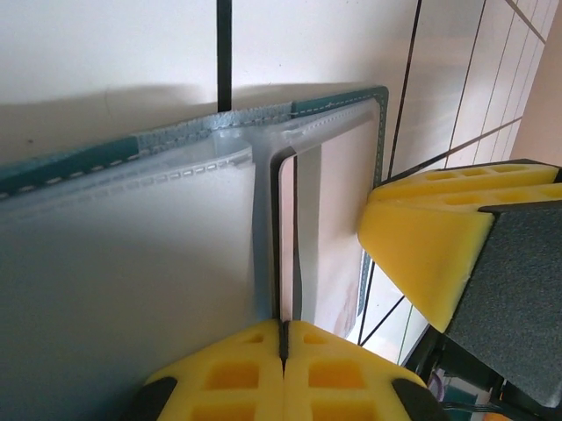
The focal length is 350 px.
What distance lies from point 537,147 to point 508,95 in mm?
269

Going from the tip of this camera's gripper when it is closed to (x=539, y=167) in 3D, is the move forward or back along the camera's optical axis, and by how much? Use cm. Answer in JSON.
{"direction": "forward", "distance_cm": 2.5}

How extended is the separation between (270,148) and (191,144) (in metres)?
0.021

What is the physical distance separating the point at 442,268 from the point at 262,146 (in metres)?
0.057

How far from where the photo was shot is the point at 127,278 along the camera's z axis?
62 mm

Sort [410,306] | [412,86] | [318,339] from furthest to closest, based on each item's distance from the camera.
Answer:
1. [410,306]
2. [412,86]
3. [318,339]

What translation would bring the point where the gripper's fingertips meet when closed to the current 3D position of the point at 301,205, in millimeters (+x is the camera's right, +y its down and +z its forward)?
(5, -36, 3)

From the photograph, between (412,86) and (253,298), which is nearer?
(253,298)

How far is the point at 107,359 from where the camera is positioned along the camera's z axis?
0.064 m

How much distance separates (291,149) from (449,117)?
161 mm

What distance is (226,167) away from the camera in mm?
73

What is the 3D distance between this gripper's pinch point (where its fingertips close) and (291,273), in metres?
0.018

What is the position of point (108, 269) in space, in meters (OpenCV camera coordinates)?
(-0.029, 0.010, 0.059)

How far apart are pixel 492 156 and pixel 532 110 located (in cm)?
24.9

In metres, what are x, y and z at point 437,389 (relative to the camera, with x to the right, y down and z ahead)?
(0.186, 0.208, 0.404)

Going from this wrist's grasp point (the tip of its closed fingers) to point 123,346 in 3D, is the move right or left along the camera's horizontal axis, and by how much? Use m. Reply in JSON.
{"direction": "left", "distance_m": 0.031}

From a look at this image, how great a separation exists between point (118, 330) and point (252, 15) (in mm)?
68

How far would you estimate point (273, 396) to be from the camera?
59mm

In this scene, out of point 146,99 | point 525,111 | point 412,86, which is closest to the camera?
point 146,99

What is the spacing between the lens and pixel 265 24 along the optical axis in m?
0.075

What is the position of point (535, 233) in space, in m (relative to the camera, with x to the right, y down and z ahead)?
(0.061, 0.005, 0.081)

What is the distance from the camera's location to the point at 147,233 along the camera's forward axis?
0.205 feet

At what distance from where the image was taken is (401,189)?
0.123m

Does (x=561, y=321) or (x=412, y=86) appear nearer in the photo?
(x=561, y=321)

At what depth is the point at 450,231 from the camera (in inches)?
3.52

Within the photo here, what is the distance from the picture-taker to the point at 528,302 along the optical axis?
8.6cm
